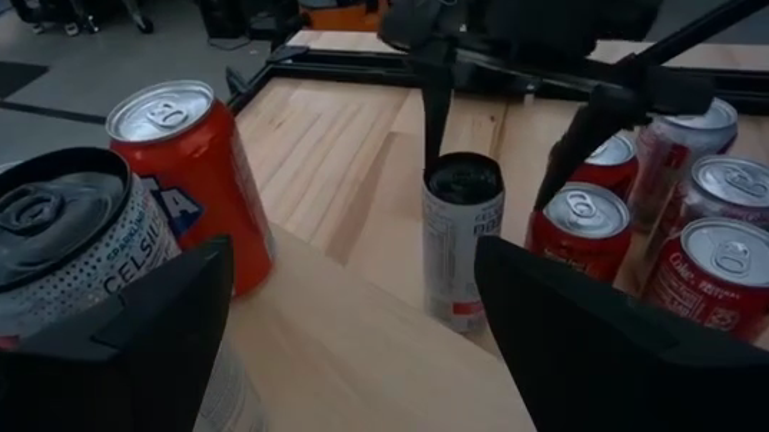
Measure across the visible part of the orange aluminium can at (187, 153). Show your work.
Real size ≈ 12.9 cm
Opposite edges: (143, 90), (269, 271)
Size in pixels = √((269 - 143)² + (271 - 90)²) = 221 px
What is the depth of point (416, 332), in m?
0.249
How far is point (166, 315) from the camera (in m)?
0.070
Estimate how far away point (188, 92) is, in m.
0.238
